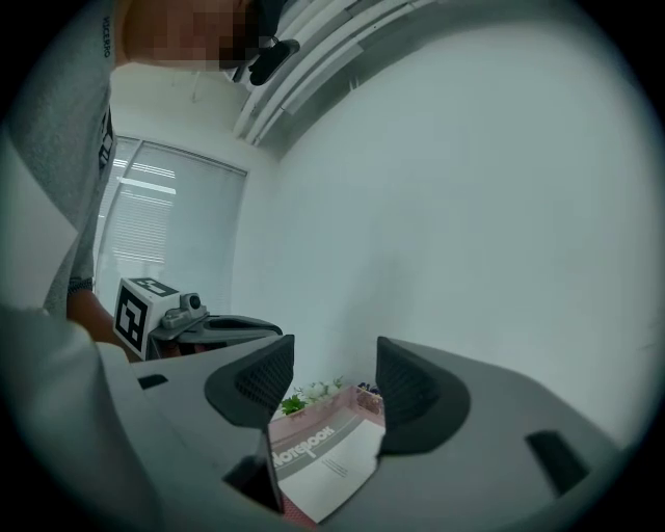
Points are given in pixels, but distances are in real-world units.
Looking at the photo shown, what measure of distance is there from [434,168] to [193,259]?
4.733ft

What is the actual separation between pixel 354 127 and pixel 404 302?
2.796ft

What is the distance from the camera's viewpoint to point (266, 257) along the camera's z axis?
1162 mm

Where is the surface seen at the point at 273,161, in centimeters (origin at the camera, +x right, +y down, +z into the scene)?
(-59.0, -100.8, 134.5)

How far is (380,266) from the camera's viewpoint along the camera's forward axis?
1.669 ft

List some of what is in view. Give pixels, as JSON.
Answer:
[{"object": "notebook", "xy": [320, 457]}]

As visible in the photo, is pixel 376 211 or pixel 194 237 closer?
pixel 376 211

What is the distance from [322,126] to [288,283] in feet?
3.544

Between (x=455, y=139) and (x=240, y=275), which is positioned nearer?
(x=455, y=139)

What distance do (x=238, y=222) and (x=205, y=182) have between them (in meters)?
0.434

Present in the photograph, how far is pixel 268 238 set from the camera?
1.182m

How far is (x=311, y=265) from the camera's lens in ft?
2.432

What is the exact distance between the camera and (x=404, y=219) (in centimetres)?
46.5

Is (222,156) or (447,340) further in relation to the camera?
(222,156)

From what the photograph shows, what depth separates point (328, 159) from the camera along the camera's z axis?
2.538ft

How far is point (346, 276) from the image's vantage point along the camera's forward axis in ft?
1.949

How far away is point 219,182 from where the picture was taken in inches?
40.48

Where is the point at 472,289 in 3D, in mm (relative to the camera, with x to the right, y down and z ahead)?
(350, 66, 318)
